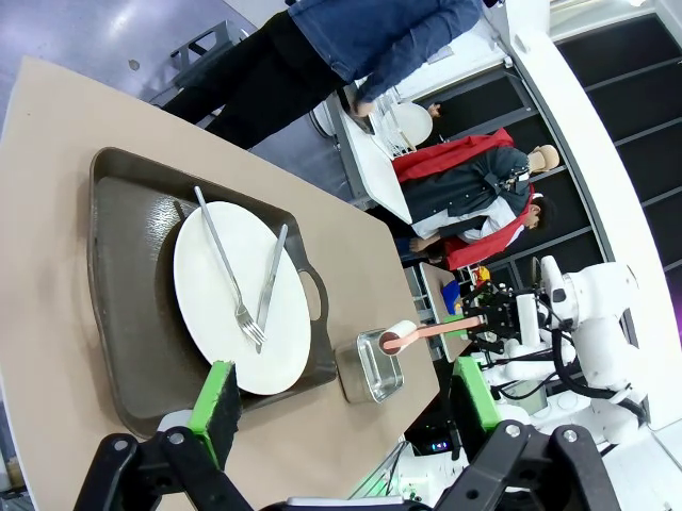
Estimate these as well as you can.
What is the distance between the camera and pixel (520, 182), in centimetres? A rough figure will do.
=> I'd say 189 centimetres.
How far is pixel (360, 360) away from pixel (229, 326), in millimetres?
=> That's roughly 259 millimetres.
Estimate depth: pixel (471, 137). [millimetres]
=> Somewhere near 2015 millimetres.
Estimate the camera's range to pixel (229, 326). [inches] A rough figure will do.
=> 17 inches.
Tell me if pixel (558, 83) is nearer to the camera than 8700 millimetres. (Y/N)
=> Y
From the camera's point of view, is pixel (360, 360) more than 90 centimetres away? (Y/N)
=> N
